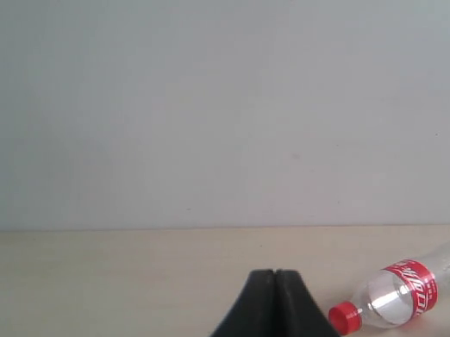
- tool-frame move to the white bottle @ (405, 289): Right 13.9 centimeters, then down 19.0 centimeters, then forward 28.9 centimeters
